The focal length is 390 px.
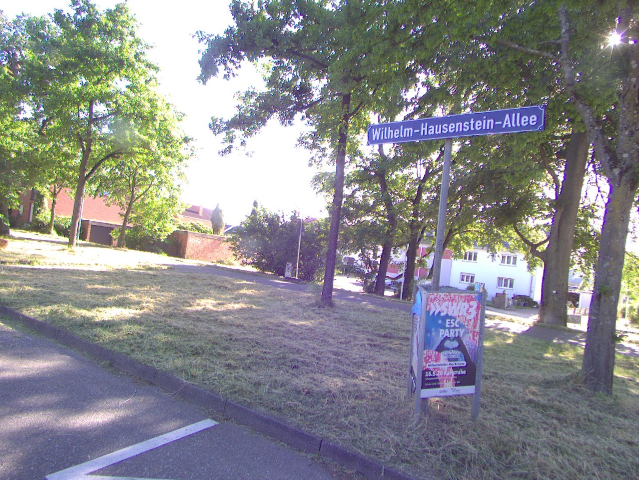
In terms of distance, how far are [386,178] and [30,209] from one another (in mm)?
37187

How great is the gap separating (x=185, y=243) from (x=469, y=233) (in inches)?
802

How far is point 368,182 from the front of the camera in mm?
25845

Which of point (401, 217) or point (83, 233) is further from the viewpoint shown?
point (83, 233)

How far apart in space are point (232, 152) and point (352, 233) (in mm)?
15660

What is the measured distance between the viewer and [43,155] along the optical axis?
1925 cm

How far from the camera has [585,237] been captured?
59.7 ft

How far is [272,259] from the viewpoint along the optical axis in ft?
77.7

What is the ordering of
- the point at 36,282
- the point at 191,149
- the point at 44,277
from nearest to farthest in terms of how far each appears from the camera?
the point at 36,282 < the point at 44,277 < the point at 191,149

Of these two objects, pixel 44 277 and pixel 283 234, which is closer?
pixel 44 277

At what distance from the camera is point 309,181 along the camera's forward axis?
79.5ft

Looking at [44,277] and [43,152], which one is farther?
[43,152]

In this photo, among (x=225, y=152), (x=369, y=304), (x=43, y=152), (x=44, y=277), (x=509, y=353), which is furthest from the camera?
(x=43, y=152)

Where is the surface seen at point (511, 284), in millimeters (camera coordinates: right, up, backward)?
(22380, -5071, -47505)

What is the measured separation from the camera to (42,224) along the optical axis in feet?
123

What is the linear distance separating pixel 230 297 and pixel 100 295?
10.3ft

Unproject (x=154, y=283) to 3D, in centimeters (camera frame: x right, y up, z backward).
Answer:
(-464, -119, -1077)

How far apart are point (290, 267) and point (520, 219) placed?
10.6 metres

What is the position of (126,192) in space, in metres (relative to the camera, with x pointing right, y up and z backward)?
(-14.64, 3.45, -29.06)

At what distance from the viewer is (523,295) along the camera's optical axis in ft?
151

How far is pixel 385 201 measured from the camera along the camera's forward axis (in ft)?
72.7

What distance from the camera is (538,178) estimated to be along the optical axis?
761 centimetres

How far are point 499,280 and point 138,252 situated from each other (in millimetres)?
40502
